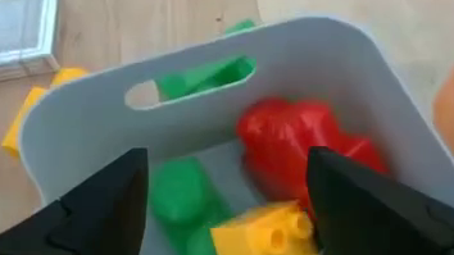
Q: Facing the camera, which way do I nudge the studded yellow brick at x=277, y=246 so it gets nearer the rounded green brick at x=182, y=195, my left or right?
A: Right
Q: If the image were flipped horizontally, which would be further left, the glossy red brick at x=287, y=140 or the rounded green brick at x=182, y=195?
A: The glossy red brick
